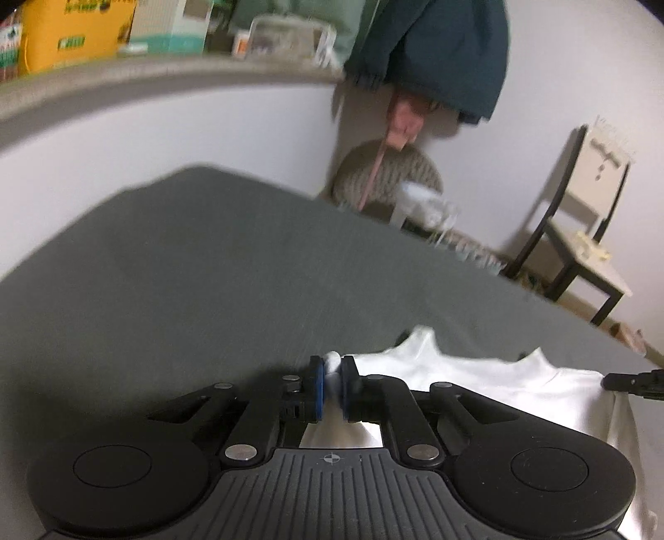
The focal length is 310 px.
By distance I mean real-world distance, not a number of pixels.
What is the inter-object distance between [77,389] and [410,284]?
274 millimetres

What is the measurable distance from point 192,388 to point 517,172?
5.138 ft

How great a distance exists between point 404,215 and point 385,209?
260mm

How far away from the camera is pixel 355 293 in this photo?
0.826 feet

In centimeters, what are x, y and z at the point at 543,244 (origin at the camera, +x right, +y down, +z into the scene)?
(102.0, -20.9, 124.3)

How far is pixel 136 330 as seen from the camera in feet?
0.547

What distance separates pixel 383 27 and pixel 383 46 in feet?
0.232

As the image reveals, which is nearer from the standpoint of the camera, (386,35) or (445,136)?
(386,35)

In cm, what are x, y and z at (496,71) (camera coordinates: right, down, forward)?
(56.6, -74.4, 76.4)

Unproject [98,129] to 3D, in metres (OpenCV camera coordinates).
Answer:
(-0.249, -0.169, 0.228)

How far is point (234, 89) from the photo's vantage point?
43.4 centimetres

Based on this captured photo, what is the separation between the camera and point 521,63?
35.72 inches

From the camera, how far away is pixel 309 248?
0.281 meters

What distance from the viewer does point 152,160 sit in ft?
1.119

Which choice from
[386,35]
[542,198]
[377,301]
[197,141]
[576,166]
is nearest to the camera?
[377,301]

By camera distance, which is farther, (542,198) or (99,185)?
(542,198)

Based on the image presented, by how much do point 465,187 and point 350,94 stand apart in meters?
0.698

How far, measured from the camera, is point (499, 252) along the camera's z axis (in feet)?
4.846

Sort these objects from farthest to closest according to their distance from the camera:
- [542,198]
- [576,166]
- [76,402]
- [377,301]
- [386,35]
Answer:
[542,198] → [576,166] → [386,35] → [377,301] → [76,402]

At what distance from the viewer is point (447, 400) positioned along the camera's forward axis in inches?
3.41

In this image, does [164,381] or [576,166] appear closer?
[164,381]

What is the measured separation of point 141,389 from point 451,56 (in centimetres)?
110.3

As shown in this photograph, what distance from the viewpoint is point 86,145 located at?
0.224 meters
